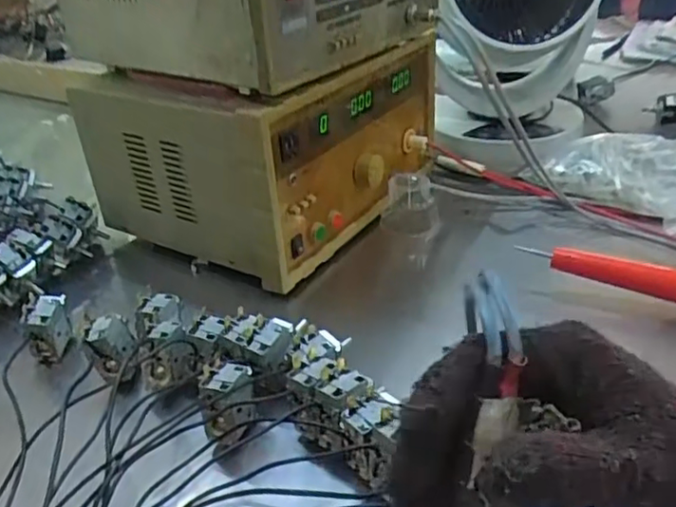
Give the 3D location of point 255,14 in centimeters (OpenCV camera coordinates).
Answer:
(-5.9, -17.2, 45.2)

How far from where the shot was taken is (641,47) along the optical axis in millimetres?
1183

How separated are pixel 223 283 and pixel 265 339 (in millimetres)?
171

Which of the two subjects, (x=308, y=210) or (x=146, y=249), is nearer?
(x=308, y=210)

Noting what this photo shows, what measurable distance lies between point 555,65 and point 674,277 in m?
0.412

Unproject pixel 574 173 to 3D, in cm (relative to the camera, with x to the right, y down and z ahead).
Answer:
(25.9, -8.8, 68.5)

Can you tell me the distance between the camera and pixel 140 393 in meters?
0.472

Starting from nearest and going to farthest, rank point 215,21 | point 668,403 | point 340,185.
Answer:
1. point 668,403
2. point 215,21
3. point 340,185

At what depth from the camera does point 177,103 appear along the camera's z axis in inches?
20.97

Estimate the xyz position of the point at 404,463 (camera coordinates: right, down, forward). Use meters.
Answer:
(0.027, 0.085, 0.253)

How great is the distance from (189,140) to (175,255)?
0.141 m

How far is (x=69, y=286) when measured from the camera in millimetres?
647

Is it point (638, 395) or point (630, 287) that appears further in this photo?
point (630, 287)

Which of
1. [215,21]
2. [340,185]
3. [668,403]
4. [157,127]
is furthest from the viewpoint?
[340,185]

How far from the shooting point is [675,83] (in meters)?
1.071

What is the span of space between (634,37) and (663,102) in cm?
43.9

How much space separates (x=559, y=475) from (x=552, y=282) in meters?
0.347

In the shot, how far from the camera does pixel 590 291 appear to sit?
1.751 feet

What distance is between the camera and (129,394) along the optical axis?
481mm

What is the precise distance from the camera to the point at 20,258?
1.879 ft

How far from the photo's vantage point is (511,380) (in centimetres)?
25.7

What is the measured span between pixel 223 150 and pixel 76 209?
0.218 m
